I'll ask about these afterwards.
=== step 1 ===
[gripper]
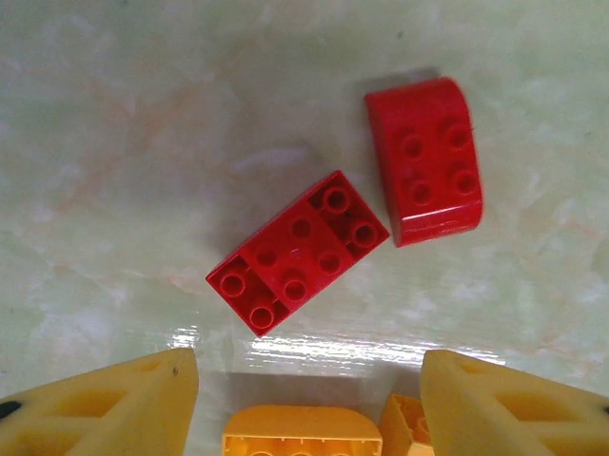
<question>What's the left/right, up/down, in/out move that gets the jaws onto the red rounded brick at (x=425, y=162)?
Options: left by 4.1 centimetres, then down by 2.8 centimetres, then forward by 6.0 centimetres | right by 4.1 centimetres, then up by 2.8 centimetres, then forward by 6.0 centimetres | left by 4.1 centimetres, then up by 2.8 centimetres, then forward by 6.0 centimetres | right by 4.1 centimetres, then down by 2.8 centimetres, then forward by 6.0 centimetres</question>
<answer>right by 4.1 centimetres, then up by 2.8 centimetres, then forward by 6.0 centimetres</answer>
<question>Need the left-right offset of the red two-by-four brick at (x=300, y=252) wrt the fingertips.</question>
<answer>left by 0.4 centimetres</answer>
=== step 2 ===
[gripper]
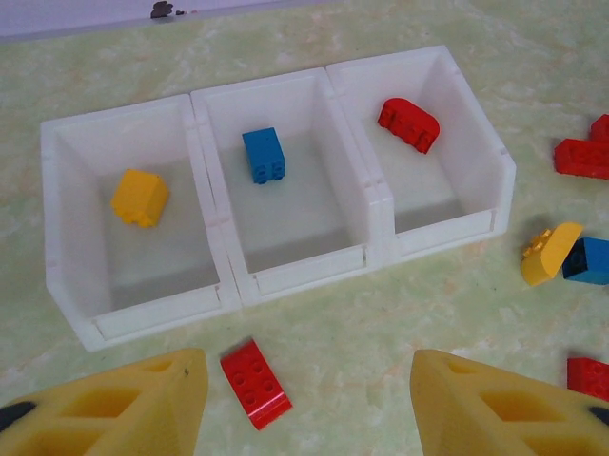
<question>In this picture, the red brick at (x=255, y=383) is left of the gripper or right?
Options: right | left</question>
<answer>left</answer>
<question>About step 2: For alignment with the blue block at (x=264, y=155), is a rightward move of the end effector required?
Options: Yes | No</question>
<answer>No</answer>
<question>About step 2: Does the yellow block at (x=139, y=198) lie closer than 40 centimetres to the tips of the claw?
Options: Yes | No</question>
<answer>Yes</answer>
